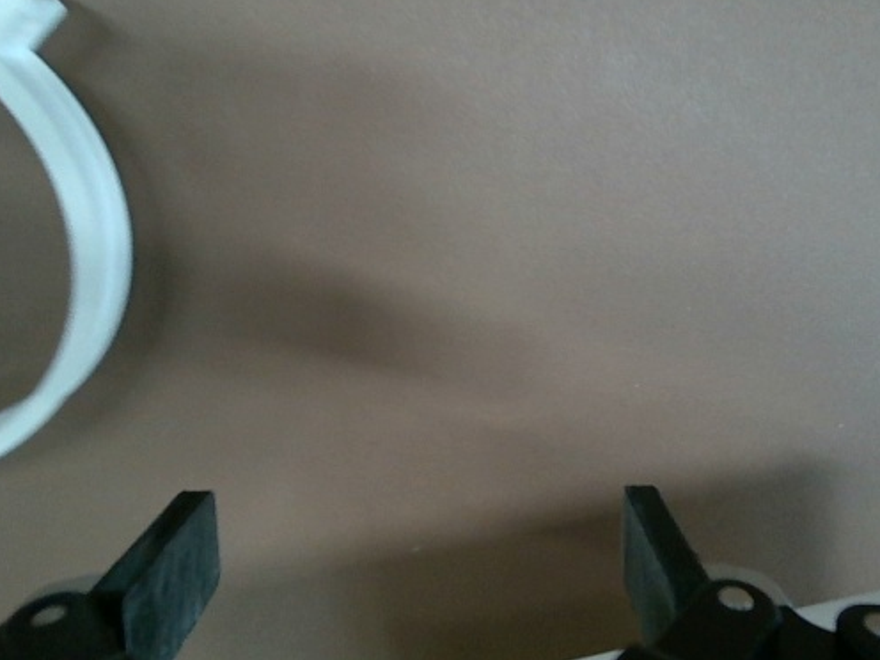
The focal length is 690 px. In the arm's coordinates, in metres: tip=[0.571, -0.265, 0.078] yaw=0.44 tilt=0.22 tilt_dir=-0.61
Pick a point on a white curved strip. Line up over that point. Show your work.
White curved strip: pixel (86, 254)
Where the gripper would land: (411, 354)
Offset right in the picture ≈ -0.096 m
Offset up in the picture ≈ 0.046 m
Picture right, in the arm's axes = (cos(yaw), sin(yaw)) = (cos(0.44), sin(0.44)) = (0.905, 0.426)
Picture up, in the arm's axes = (-sin(yaw), cos(yaw)) = (-0.426, 0.905)
Move = offset right × picture right + offset up × picture up = -0.096 × (0.905, 0.426) + 0.046 × (-0.426, 0.905) = (-0.106, 0.001) m
Target = tip + move = (0.571, -0.265) + (-0.106, 0.001) = (0.465, -0.264) m
Distance to move = √((-0.106)² + 0.001²) = 0.106 m
Lined up before moving (within 0.02 m)? 0.106 ≥ 0.02, so no
